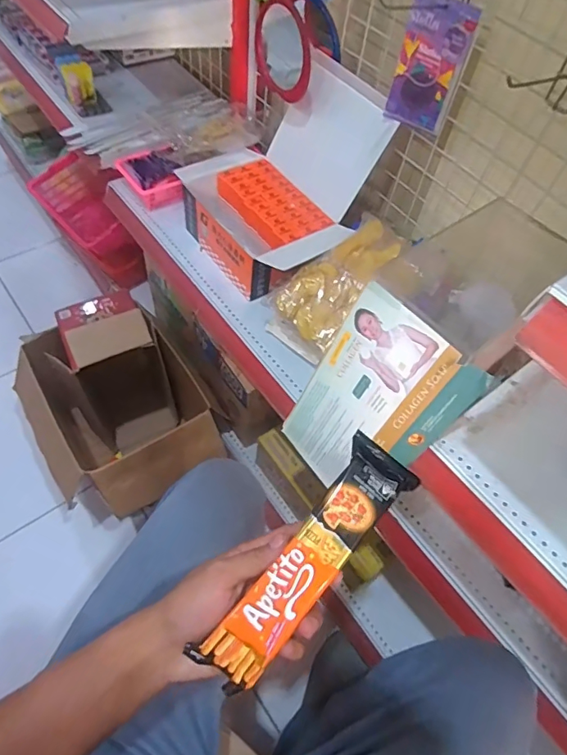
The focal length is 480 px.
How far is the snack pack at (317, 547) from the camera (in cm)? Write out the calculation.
Edge pixels: (389, 454), (214, 667)
True size ≈ 19.6 cm
Apparent size = √((389 - 214)² + (667 - 454)²) = 276 px
Distance from the camera = focal length · true size / apparent size = 480 · 19.6 / 276 = 34.1 cm
